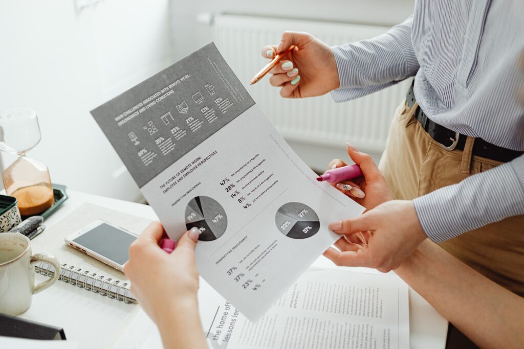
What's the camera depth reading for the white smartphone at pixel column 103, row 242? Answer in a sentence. The z-distance from the camera to the white smartphone at pixel column 103, row 242 is 99.8 cm.
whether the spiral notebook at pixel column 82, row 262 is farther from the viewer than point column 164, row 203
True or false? true
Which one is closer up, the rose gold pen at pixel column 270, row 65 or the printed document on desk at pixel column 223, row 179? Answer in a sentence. From the camera's viewpoint, the closer of the rose gold pen at pixel column 270, row 65 and the printed document on desk at pixel column 223, row 179 is the printed document on desk.
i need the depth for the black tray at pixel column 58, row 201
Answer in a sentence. From the viewpoint of this photo, the black tray at pixel column 58, row 201 is 110.2 cm away.
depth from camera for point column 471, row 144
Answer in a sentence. The distance from the camera to point column 471, row 144 is 93.9 cm.
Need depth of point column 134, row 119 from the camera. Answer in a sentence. Seen from the camera, point column 134, row 119 lies at a depth of 79.5 cm.
